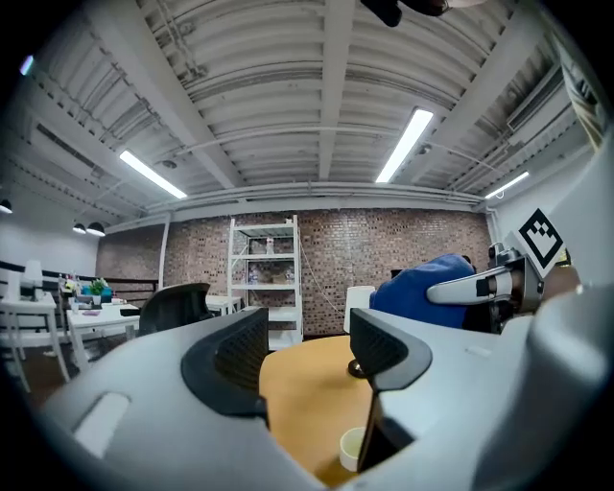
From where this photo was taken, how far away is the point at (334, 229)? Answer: 2.59 meters
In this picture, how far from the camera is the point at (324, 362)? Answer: 0.58 meters
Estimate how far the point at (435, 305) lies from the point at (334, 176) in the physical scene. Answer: 2.79 meters
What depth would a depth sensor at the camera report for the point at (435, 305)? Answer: 0.14 meters
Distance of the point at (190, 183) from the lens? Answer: 2.29 meters
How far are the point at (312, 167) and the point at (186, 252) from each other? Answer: 3.02 meters
